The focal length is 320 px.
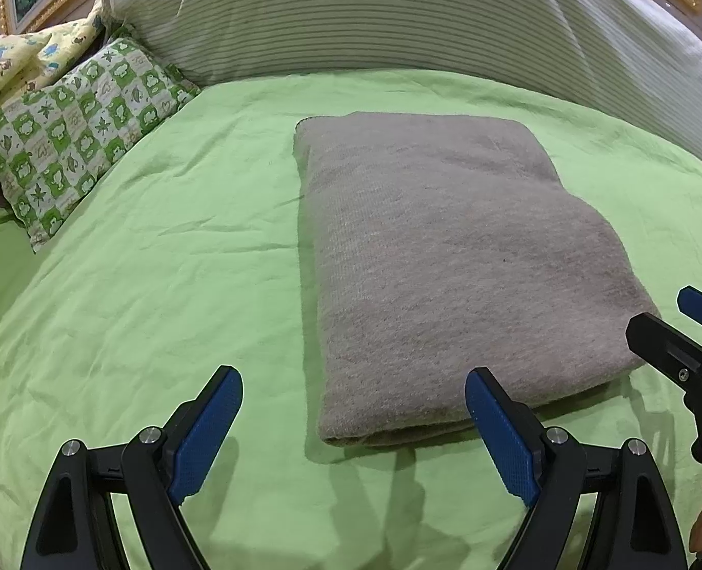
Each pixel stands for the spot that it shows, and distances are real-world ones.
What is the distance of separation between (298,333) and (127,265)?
187 mm

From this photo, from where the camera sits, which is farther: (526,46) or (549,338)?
(526,46)

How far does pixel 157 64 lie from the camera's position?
0.345 m

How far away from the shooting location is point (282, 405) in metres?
0.174

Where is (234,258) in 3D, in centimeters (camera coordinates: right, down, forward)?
(-9.3, -2.1, 24.1)

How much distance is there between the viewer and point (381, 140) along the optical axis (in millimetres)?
246

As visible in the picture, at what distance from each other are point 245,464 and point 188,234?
0.203m

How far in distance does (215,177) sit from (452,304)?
277mm

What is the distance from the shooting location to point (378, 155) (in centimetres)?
22.8

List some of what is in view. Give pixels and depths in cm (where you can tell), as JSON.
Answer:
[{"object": "green bed sheet", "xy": [154, 272], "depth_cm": 23.6}, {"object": "grey knitted garment", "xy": [441, 267], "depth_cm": 16.2}, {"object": "green-checked pillow", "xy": [77, 128]}, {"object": "large striped bolster", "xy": [410, 6]}]

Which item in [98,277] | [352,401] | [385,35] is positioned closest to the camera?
[352,401]

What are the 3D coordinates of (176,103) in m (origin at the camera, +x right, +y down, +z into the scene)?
(-0.280, -0.287, 0.386)

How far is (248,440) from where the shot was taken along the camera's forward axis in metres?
0.161

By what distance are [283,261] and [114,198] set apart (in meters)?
0.268

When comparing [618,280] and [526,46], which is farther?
[526,46]

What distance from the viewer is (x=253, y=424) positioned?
167 mm

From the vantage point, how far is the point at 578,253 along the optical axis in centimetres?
15.8

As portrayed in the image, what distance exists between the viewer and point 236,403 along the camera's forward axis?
10.6 cm
